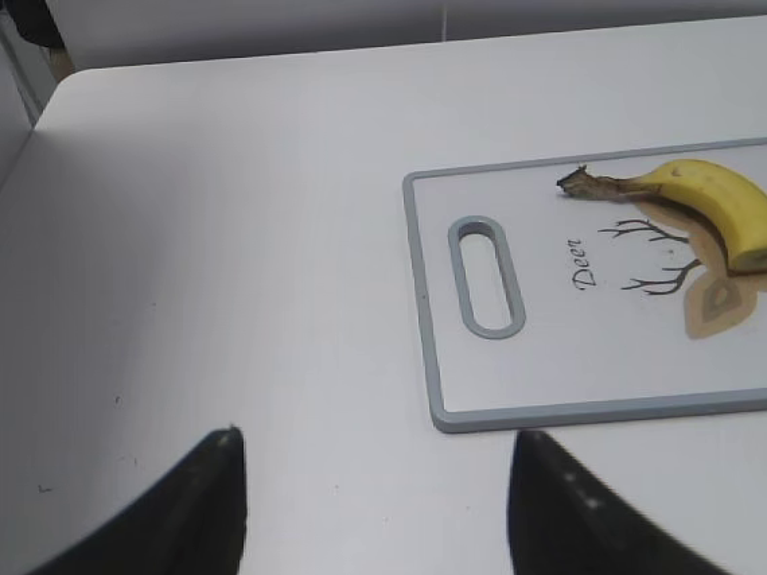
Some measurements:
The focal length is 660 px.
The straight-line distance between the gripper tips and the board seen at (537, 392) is 283 mm.
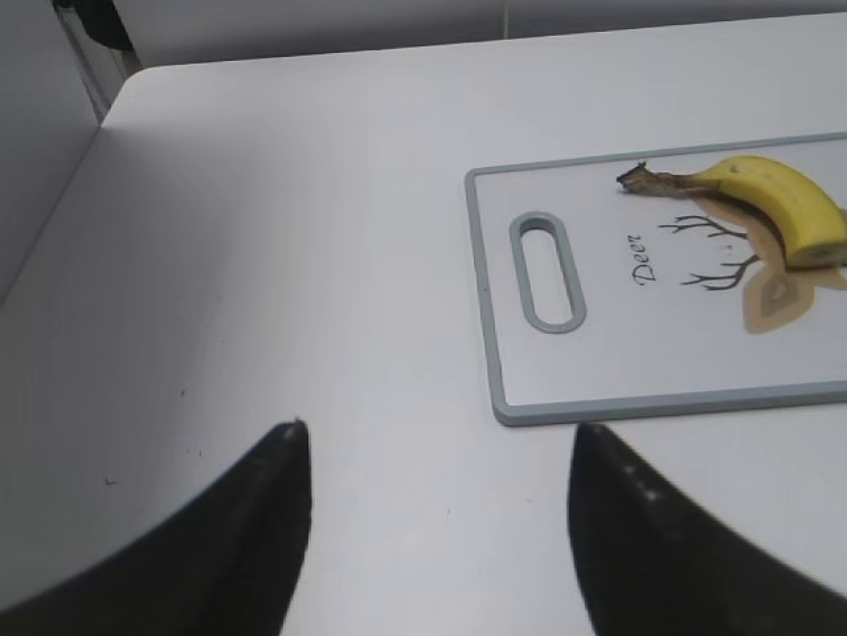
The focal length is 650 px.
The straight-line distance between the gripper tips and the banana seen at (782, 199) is 403 mm.
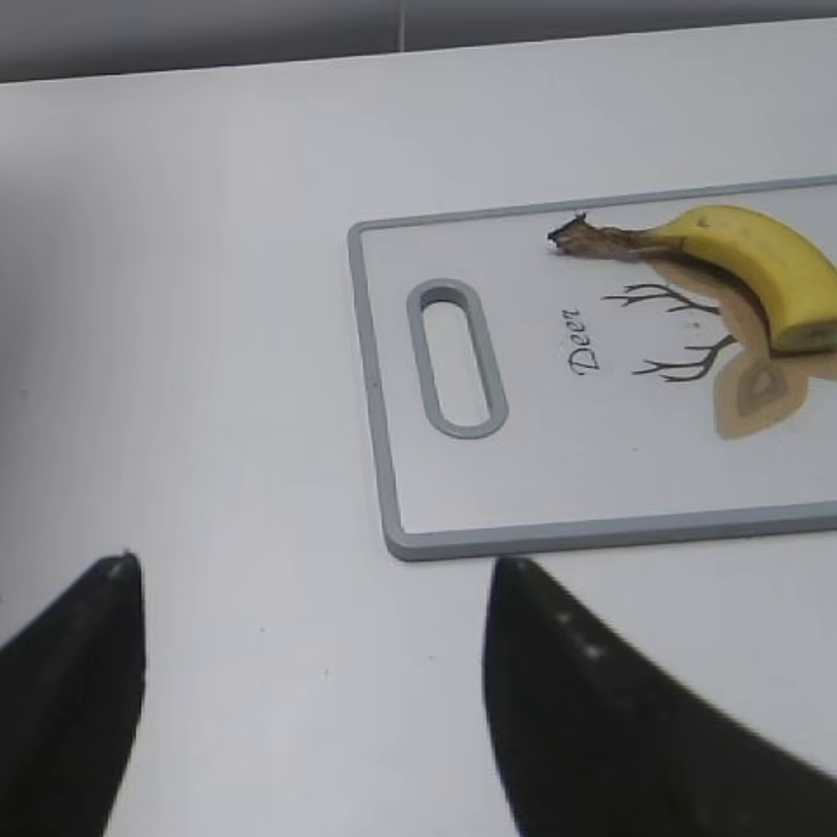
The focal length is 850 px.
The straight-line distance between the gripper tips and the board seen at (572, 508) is 289 mm.
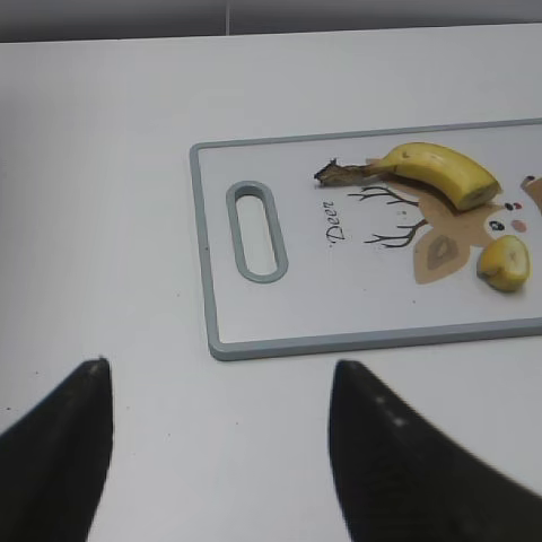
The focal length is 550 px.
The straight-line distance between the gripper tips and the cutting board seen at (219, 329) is 272 mm.
